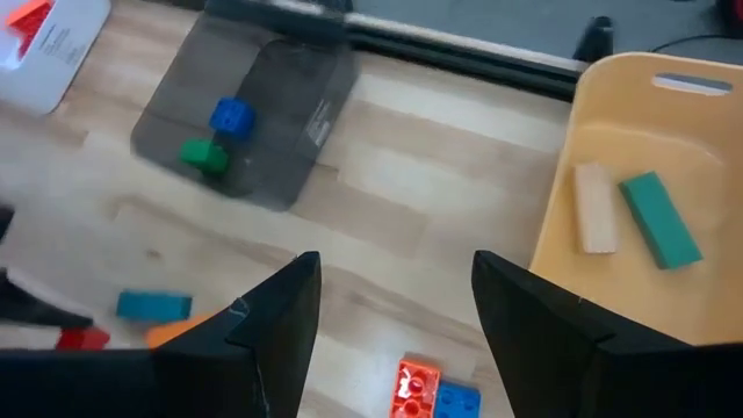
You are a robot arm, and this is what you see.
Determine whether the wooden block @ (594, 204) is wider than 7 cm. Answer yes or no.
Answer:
no
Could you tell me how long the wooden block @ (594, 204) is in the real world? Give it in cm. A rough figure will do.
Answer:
7
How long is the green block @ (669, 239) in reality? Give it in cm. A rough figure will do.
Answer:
7
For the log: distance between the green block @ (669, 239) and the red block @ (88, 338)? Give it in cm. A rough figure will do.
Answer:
46
